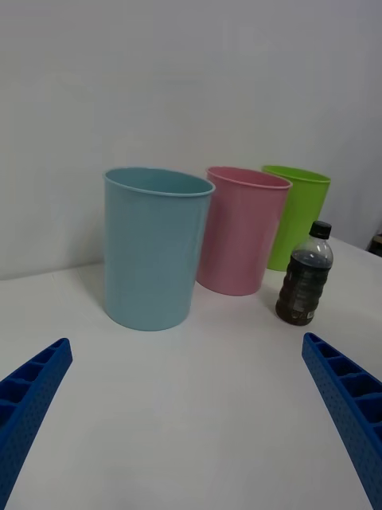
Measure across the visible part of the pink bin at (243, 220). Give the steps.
Physical size ≈ 24.2 cm
Opposite edges: (232, 295), (250, 170)
Size in the image = √((250 − 232)² + (295 − 170)²) = 126 px
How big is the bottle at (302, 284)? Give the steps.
Physical size ≈ 16.9 cm
Opposite edges: (290, 322), (323, 222)
Size in the image = √((323 − 290)² + (322 − 222)²) = 105 px
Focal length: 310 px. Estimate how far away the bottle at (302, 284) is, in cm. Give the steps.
Distance = focal length × physical size ÷ size in the image = 310 × 16.9 ÷ 105 = 49.9 cm
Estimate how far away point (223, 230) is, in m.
0.520
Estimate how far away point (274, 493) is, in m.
0.284
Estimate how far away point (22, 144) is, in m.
0.448
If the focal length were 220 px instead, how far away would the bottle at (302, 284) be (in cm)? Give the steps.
Distance = focal length × physical size ÷ size in the image = 220 × 16.9 ÷ 105 = 35.4 cm
